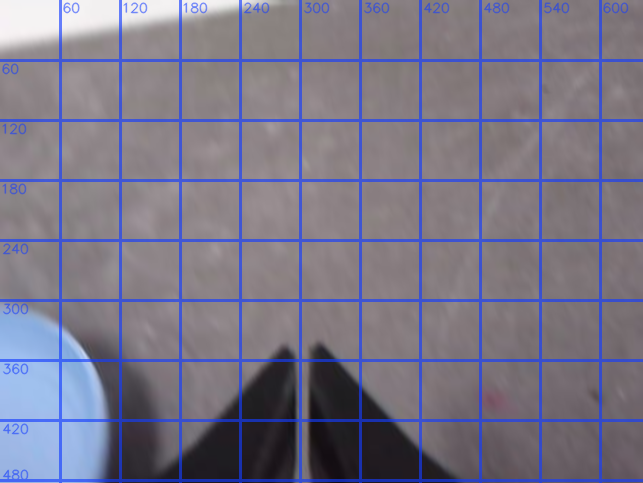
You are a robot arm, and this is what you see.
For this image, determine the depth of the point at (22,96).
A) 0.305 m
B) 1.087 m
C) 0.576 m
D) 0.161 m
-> C
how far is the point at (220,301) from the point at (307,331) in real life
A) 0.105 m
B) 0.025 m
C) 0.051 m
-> C
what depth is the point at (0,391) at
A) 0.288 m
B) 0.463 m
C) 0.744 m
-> A
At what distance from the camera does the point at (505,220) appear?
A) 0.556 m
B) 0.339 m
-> B
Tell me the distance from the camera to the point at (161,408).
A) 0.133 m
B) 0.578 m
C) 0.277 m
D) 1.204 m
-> C
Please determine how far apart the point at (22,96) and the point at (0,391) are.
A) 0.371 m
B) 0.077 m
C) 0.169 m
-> A
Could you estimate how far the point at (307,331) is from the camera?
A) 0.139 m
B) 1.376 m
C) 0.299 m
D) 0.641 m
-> C
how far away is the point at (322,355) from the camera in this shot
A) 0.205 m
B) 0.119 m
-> B
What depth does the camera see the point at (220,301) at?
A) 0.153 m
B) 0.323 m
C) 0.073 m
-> B
